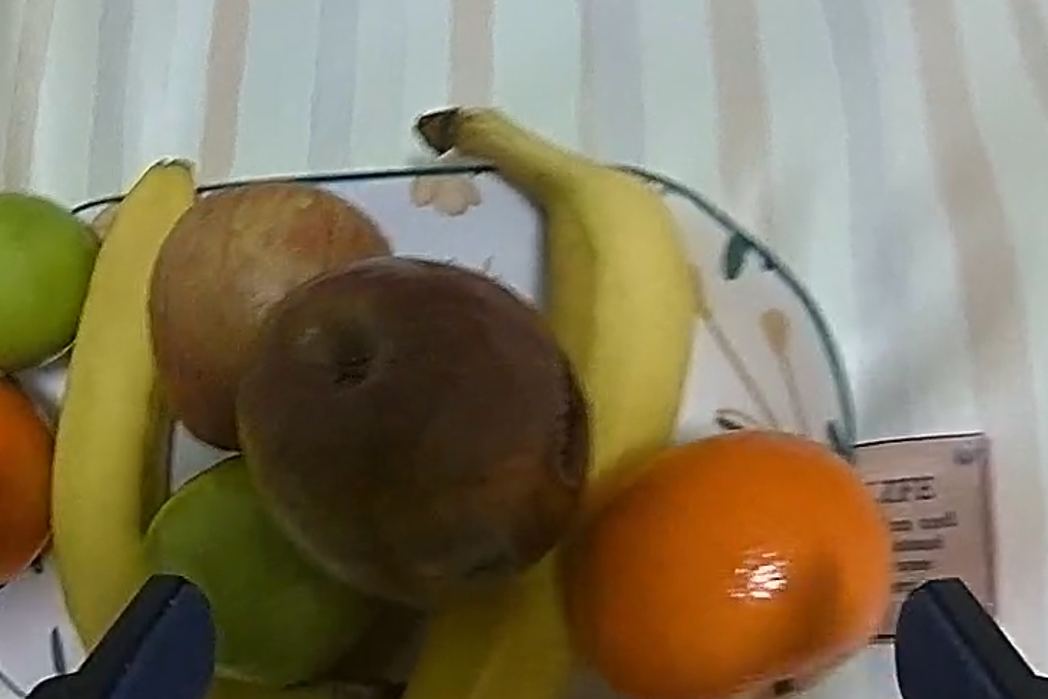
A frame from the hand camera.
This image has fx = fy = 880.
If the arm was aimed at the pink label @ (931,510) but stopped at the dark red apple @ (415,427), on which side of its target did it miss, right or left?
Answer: Left.
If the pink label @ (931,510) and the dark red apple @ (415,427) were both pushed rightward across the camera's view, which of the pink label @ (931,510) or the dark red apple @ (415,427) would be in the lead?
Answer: The pink label.
